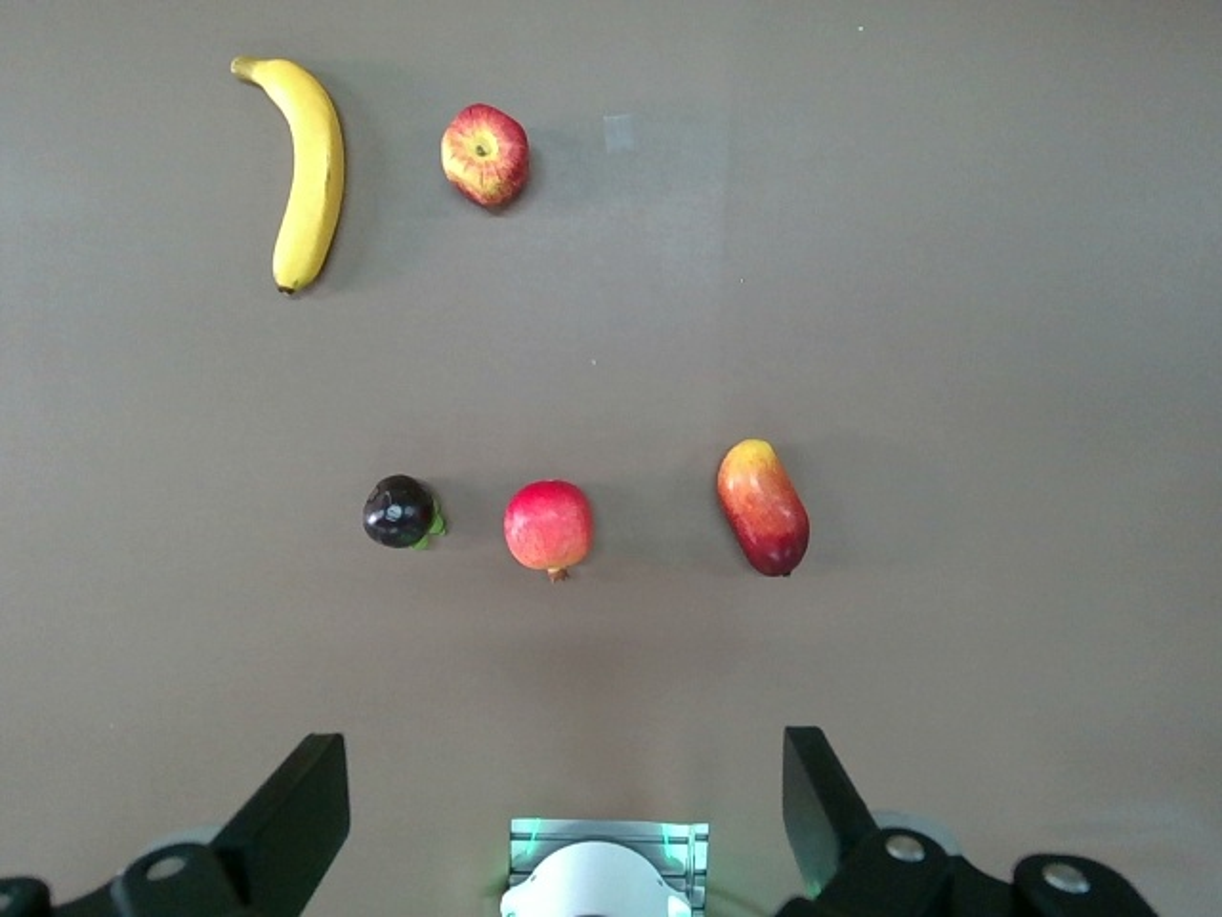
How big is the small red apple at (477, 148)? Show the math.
Real size ≈ 7.0 cm
Edges: (449, 127), (524, 183)
Size in the image = √((524 − 449)² + (183 − 127)²) = 94 px
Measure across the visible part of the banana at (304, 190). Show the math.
Real size ≈ 16.5 cm
Edges: (278, 60), (320, 267)
Size in the image = √((320 − 278)² + (267 − 60)²) = 211 px
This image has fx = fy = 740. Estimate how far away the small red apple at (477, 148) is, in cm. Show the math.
Distance = focal length × real size / size in the image = 740 × 7.0 / 94 = 55.1 cm
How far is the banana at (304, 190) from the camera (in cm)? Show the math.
Distance = focal length × real size / size in the image = 740 × 16.5 / 211 = 57.9 cm
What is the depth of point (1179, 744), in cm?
71.0
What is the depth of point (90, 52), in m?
0.613
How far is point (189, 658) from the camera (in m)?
0.703
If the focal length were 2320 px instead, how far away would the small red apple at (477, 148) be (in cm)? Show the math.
Distance = focal length × real size / size in the image = 2320 × 7.0 / 94 = 172.8 cm
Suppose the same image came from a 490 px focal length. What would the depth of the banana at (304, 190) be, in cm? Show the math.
Distance = focal length × real size / size in the image = 490 × 16.5 / 211 = 38.3 cm
